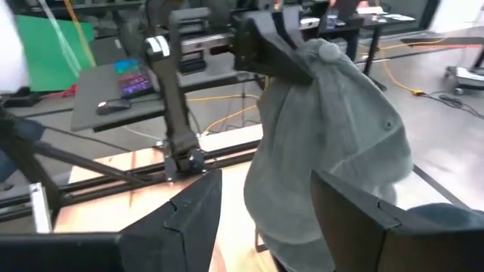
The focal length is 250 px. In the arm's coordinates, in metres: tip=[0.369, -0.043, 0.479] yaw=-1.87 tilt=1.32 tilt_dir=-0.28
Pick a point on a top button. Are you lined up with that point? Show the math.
Top button: pixel (325, 50)
Going straight down, the gripper lands: below the picture
Error right in the picture ≈ 0.056 m
Error up in the picture ≈ 0.127 m
Picture right, in the arm's axes = (cos(yaw), sin(yaw)) = (cos(-1.87), sin(-1.87)) = (-0.295, -0.956)
Picture up, in the arm's axes = (-sin(yaw), cos(yaw)) = (0.956, -0.295)
Move = error right × picture right + error up × picture up = 0.056 × (-0.295, -0.956) + 0.127 × (0.956, -0.295) = (0.105, -0.091) m
New position = tip + move = (0.369, -0.043) + (0.105, -0.091) = (0.474, -0.134) m
Distance to move = √(0.105² + (-0.091)²) = 0.139 m
Lined up (within 0.02 m)? 0.139 ≥ 0.02, so no
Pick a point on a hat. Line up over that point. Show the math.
Hat: pixel (333, 143)
Going straight down, the gripper lands: below the picture
Error right in the picture ≈ 0.061 m
Error up in the picture ≈ 0.089 m
Picture right, in the arm's axes = (cos(yaw), sin(yaw)) = (cos(-1.87), sin(-1.87)) = (-0.295, -0.956)
Picture up, in the arm's axes = (-sin(yaw), cos(yaw)) = (0.956, -0.295)
Move = error right × picture right + error up × picture up = 0.061 × (-0.295, -0.956) + 0.089 × (0.956, -0.295) = (0.067, -0.085) m
New position = tip + move = (0.369, -0.043) + (0.067, -0.085) = (0.436, -0.128) m
Distance to move = √(0.067² + (-0.085)²) = 0.108 m
Lined up before moving (within 0.02 m)? 0.108 ≥ 0.02, so no
